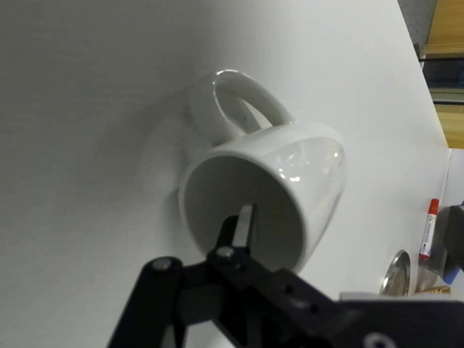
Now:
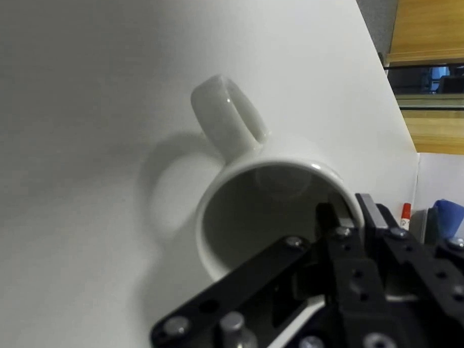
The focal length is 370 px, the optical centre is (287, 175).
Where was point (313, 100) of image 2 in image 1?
[344, 92]
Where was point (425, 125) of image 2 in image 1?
[460, 120]
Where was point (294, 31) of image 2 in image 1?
[330, 23]
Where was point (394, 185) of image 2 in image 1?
[422, 180]
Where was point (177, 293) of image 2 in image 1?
hidden
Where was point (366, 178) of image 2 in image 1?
[392, 171]
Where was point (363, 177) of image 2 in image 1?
[389, 170]
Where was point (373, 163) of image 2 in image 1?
[402, 156]
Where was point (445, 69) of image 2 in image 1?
out of view
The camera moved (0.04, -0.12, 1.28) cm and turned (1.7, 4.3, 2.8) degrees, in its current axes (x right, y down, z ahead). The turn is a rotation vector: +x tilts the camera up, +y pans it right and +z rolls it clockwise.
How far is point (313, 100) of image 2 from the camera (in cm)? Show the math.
In image 1: (344, 92)
Lens distortion: small
With the camera's turn undone = (344, 92) rotated by (-1.7, -4.3, -2.8) degrees = (312, 102)
Parallax in y = 102 - 100 = 2 px, too small to triangulate
Depth ~ 33.4 cm
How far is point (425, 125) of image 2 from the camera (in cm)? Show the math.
In image 1: (460, 120)
Lens distortion: small
With the camera's turn undone = (460, 120) rotated by (-1.7, -4.3, -2.8) degrees = (424, 125)
Parallax in x = 424 - 425 = -1 px, too small to triangulate
Depth ~ 368.8 cm
